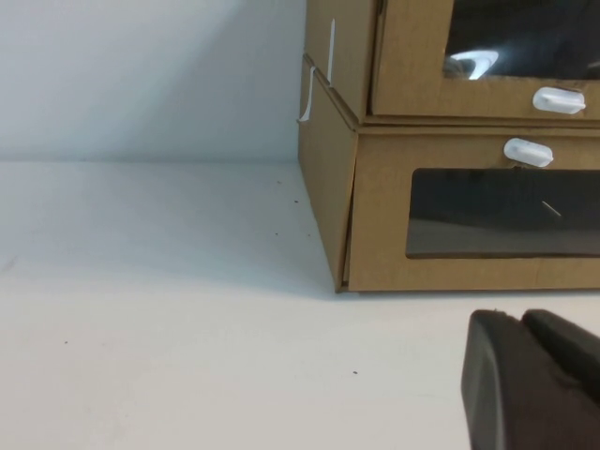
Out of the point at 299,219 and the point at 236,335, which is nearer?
the point at 236,335

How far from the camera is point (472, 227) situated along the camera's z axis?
1.527ft

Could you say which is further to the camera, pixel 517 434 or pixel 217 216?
pixel 217 216

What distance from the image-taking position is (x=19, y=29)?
24.61 inches

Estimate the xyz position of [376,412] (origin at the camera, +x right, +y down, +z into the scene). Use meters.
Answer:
(0.051, 0.112, 0.353)

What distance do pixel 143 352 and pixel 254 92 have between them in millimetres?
391

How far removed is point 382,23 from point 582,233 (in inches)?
9.91

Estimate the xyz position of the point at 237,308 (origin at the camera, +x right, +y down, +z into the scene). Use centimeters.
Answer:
(-4.4, 6.0, 44.2)

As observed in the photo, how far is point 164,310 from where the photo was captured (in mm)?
434

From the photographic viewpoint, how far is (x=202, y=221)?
0.572m

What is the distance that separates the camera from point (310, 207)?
61.6cm

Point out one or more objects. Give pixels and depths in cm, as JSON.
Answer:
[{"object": "shoe box", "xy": [412, 57], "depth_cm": 37.6}]

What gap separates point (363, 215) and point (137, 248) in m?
0.213

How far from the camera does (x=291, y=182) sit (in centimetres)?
68.0

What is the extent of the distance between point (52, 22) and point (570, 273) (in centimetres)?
57.8

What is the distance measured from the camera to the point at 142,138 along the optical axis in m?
0.692

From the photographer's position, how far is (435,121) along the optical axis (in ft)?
1.319

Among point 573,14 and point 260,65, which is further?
point 260,65
